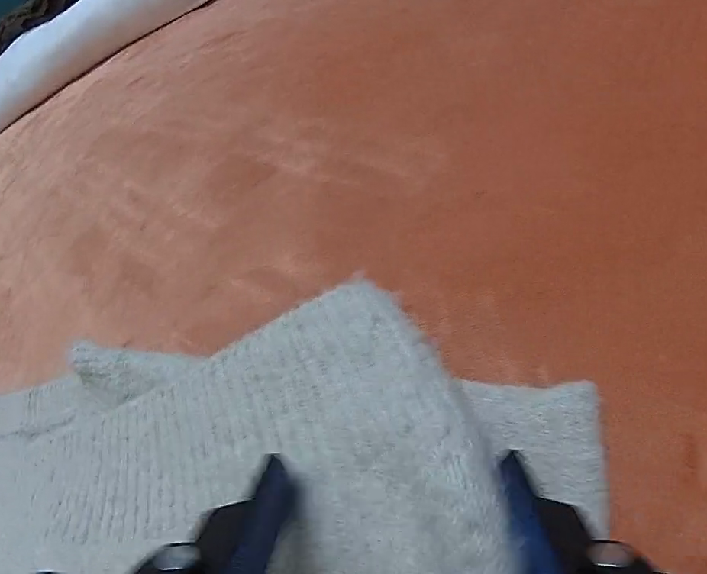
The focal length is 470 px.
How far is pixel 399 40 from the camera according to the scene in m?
0.335

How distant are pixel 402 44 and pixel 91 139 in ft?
1.093

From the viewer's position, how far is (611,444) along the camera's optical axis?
0.426 feet

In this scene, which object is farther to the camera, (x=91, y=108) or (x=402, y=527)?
(x=91, y=108)

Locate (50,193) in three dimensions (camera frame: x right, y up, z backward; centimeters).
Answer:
(-30.2, 10.2, -39.5)

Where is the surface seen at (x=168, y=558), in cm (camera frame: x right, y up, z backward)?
(-3.7, -5.0, -7.5)

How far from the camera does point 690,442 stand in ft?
0.393

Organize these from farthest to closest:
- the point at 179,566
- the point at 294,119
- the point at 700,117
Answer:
the point at 294,119 → the point at 700,117 → the point at 179,566

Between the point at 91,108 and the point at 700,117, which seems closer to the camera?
the point at 700,117

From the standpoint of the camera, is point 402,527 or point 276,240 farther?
point 276,240

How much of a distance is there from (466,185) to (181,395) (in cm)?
15.6

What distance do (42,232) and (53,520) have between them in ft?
0.934

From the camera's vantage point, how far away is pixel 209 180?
28.8 cm

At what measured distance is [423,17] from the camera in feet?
1.166

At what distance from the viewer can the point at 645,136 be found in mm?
205

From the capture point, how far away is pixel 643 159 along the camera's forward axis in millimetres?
196

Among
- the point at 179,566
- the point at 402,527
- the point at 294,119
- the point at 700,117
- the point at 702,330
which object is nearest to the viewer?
the point at 179,566

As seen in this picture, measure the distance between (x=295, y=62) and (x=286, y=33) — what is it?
0.086 m

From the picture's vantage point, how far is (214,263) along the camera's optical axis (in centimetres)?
23.9

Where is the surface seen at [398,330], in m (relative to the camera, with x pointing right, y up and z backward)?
(0.015, -0.014, -0.153)

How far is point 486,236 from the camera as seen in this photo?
0.640ft

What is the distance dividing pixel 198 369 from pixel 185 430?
26mm

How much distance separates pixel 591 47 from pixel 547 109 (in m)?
0.093
